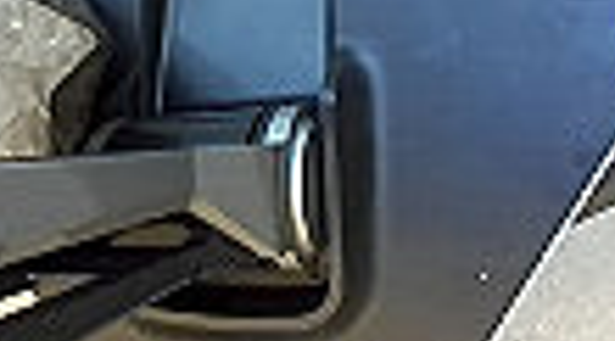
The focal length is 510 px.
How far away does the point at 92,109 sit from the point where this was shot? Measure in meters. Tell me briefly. In camera coordinates, the point at 92,109 has a depth of 0.416 meters.
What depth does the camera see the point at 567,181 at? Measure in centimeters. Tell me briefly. The estimated depth of the point at 567,181 from the camera is 34.6 centimeters.
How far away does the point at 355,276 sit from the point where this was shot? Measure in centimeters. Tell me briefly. From the viewpoint of this photo, the point at 355,276 is 38.4 centimeters away.
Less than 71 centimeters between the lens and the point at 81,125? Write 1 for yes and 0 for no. 1
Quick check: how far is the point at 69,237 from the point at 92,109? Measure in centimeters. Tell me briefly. The Euclidean distance from the point at 69,237 to the point at 92,109 measures 25.5 centimeters.
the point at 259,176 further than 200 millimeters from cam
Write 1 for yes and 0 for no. 1
